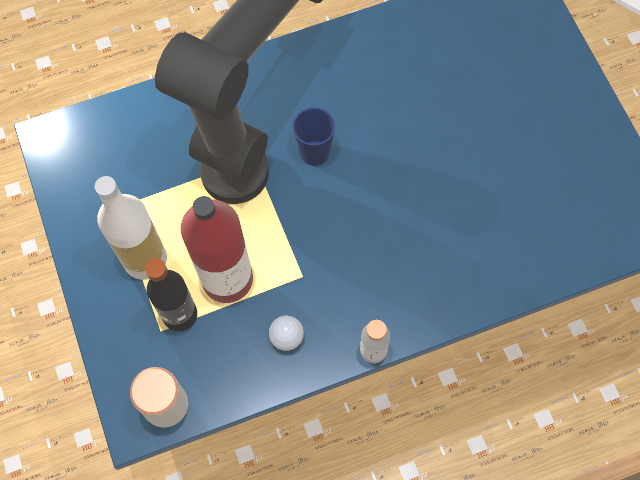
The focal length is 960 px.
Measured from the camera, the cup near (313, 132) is 5.5 feet away.
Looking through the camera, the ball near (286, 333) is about 5.0 feet away.
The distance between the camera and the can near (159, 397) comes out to 4.7 feet.
